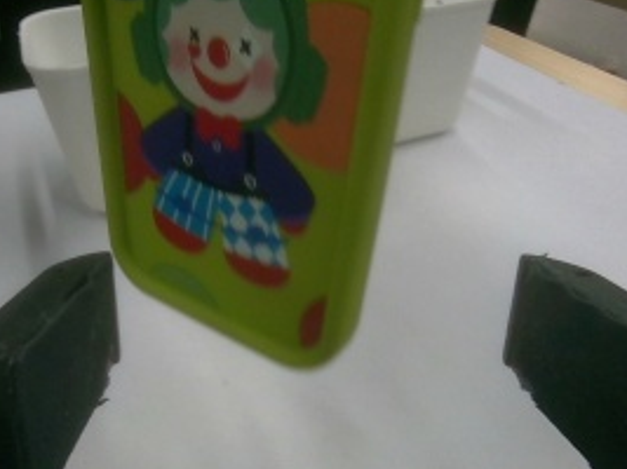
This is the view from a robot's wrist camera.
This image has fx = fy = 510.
1. Is the spot at (482, 256) nearer to the camera than the spot at (186, 17), or the other way round?
The spot at (186, 17)
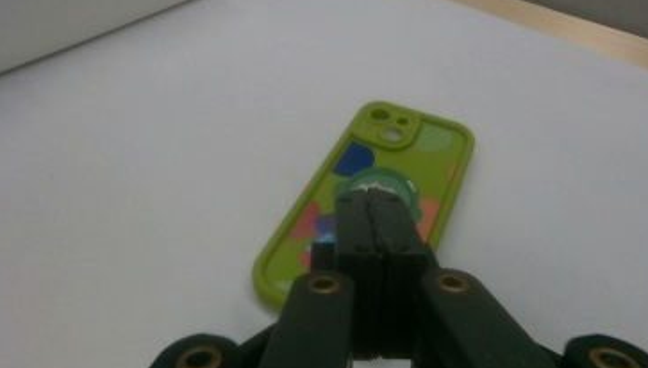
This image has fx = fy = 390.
2. Is the spot at (427, 45) nearer to the camera than the spot at (484, 120), or the other way round?
The spot at (484, 120)
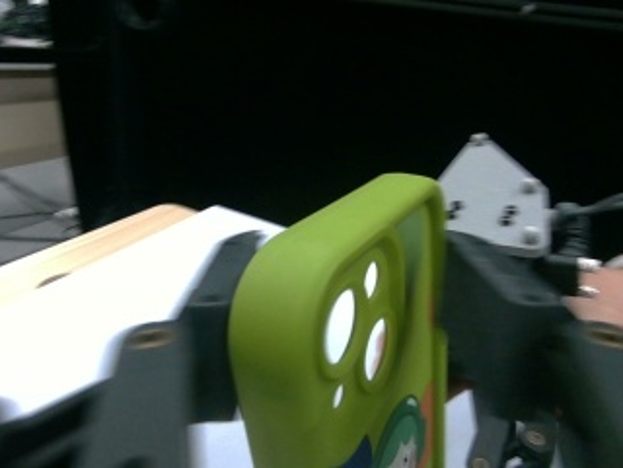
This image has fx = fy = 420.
3. Is the spot at (306, 53) nearer to the camera than the spot at (109, 178), or the other way round?
The spot at (306, 53)
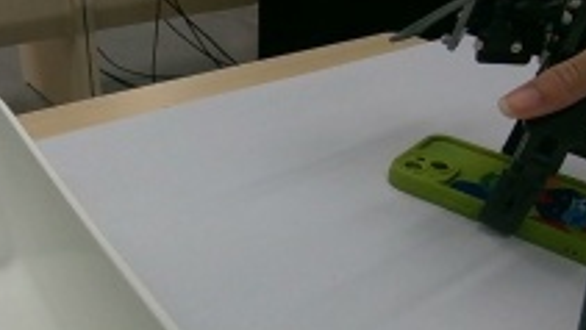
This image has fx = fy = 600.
4. Is the spot at (423, 295) nearer to the camera than the spot at (551, 209), or the other way round?
The spot at (423, 295)
